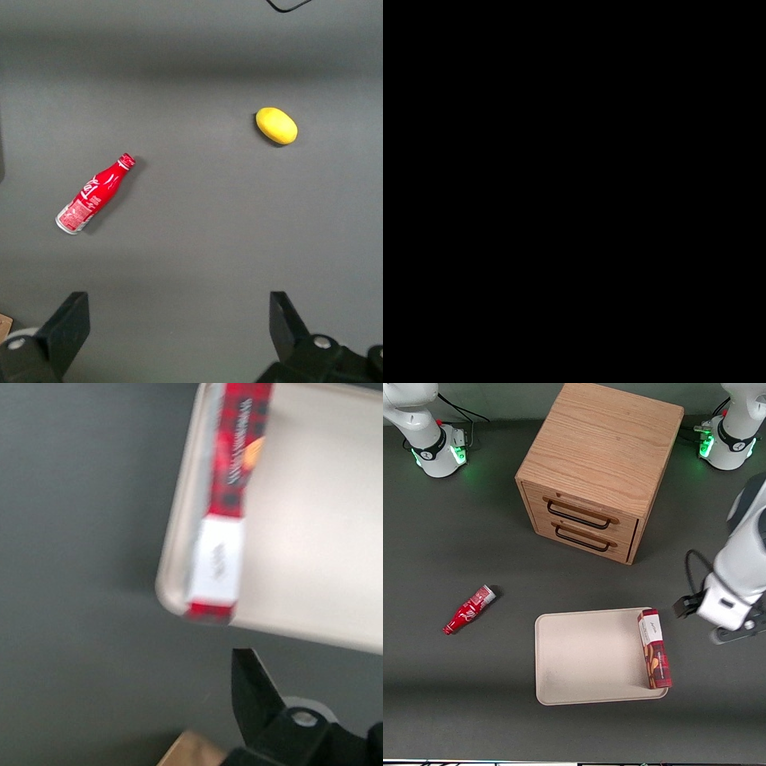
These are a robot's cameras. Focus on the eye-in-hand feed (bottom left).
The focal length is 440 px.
Is the red cookie box at (232, 485) left or right of the gripper, and by how much?
A. right by 96 millimeters
B. left by 96 millimeters
A. right by 96 millimeters
How far up or down in the gripper frame must the TCP shift to be aligned with the red cookie box at (232, 485)?
A. down by 40 millimeters
B. up by 40 millimeters
B. up by 40 millimeters
Tell me how much farther the gripper must advance to line up with the red cookie box at (232, 485).
A. 381 millimeters
B. 210 millimeters
B. 210 millimeters
